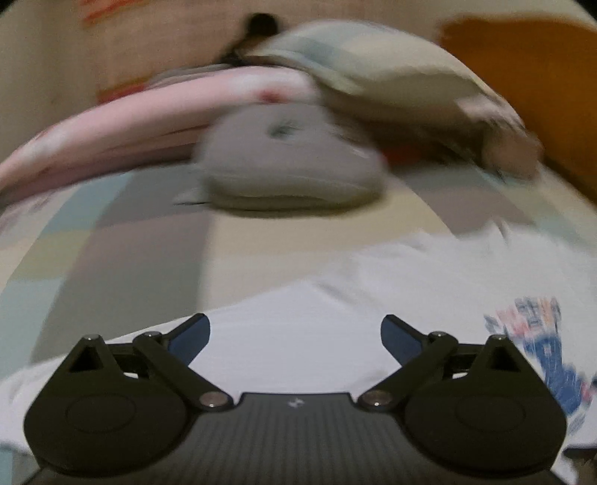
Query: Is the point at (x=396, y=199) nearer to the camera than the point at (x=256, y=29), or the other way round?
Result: point at (x=396, y=199)
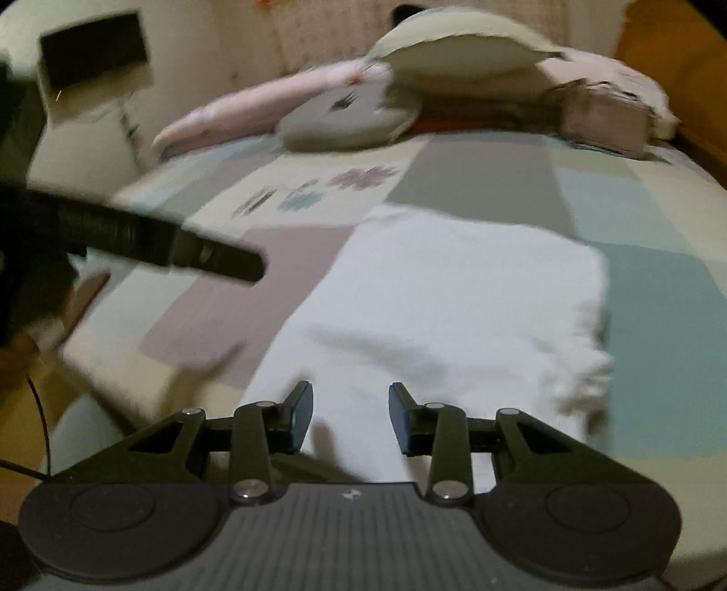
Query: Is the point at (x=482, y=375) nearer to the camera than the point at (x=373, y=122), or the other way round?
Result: point at (x=482, y=375)
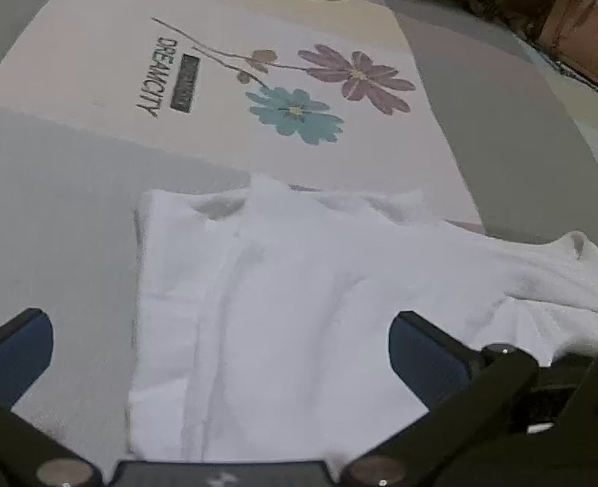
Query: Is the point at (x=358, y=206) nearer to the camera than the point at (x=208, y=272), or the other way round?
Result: point at (x=208, y=272)
